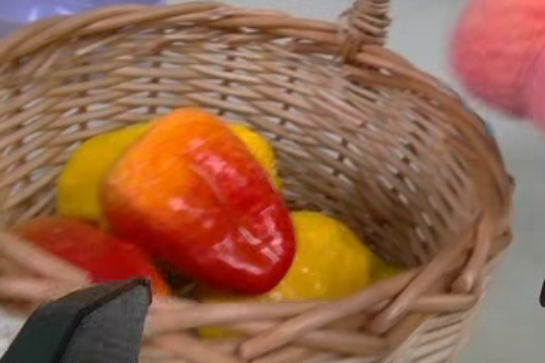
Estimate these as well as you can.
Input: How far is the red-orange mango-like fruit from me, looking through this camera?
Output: 19.5 centimetres.
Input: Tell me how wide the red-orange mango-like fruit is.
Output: 6.9 centimetres.
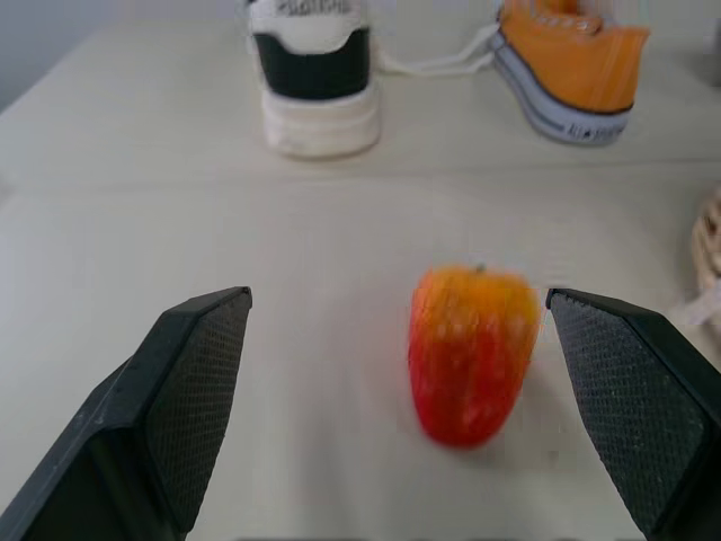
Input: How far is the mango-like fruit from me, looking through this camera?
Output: 15.5 centimetres.
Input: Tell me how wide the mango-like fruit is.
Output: 4.4 centimetres.
